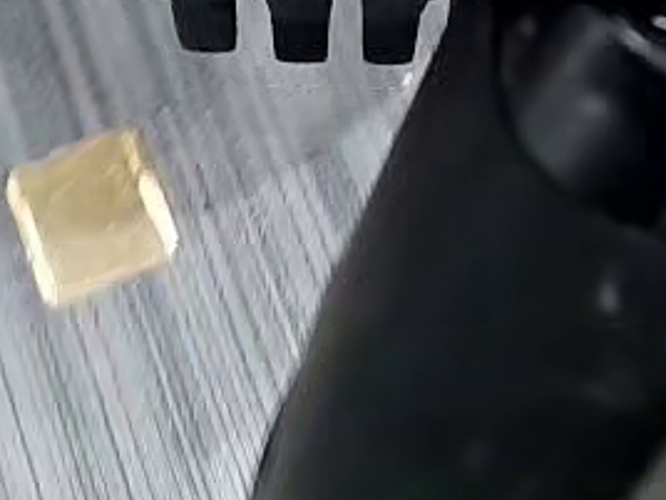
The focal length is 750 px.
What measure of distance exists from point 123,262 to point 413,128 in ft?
2.046

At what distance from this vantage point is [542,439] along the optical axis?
71 millimetres

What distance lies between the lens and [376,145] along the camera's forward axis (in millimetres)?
657

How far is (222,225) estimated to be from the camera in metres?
0.659

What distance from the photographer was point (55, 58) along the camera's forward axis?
2.225 ft

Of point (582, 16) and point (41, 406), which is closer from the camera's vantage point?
point (582, 16)

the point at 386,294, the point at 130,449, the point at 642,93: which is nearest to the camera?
the point at 642,93

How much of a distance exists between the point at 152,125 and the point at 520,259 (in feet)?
2.106

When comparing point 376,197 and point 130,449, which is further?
point 130,449

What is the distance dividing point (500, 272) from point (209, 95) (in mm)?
633

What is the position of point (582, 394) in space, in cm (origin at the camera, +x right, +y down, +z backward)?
(2.2, 1.2, -6.6)

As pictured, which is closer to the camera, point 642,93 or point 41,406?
point 642,93

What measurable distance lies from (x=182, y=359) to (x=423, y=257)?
0.606 meters

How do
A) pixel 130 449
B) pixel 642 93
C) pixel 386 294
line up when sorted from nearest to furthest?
pixel 642 93
pixel 386 294
pixel 130 449

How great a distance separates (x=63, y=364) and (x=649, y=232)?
657mm

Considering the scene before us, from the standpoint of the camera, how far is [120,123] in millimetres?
671

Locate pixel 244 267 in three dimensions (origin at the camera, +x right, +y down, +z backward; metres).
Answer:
(-0.075, 0.014, -0.655)

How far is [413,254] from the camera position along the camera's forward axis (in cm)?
6.8

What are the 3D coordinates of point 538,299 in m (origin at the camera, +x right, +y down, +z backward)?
(0.017, 0.004, -0.063)

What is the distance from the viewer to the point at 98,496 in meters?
0.646

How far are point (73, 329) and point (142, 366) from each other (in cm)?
6.8

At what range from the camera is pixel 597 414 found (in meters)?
0.067

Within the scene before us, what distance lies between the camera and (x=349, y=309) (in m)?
0.076
